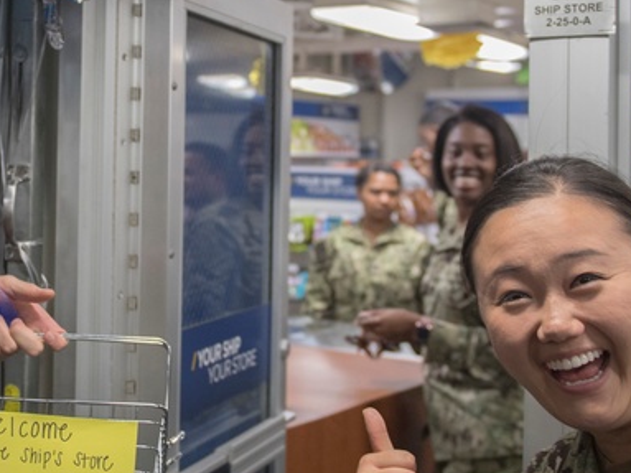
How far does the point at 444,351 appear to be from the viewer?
4.01 meters

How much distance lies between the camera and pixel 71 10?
229cm

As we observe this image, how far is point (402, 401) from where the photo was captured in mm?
4172

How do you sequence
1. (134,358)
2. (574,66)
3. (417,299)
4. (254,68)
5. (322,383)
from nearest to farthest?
(574,66) < (134,358) < (254,68) < (322,383) < (417,299)

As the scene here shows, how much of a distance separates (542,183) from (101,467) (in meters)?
0.68

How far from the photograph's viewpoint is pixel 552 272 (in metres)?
1.39

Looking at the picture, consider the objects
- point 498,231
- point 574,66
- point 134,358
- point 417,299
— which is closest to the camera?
point 498,231

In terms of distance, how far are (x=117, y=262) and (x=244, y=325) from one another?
60 centimetres

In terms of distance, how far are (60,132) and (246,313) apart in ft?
2.62

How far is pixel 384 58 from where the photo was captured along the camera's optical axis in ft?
43.5

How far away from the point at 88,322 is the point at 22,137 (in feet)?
1.37

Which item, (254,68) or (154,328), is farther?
(254,68)

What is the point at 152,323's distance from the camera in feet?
7.85

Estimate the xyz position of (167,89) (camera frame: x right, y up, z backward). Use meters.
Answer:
(-0.32, 0.32, -2.37)

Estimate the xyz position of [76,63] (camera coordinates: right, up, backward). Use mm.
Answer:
(-505, 366, -2293)

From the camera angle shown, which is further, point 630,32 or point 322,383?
point 322,383

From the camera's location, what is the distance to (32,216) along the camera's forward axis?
231 centimetres

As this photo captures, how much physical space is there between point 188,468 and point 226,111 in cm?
87

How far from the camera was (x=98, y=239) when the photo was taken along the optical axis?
7.61ft

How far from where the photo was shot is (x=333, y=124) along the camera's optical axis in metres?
13.6

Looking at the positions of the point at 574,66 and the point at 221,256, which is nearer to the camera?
the point at 574,66

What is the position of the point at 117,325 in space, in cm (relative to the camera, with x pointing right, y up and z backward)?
(-43, -19, -235)

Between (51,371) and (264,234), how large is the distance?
2.80 ft
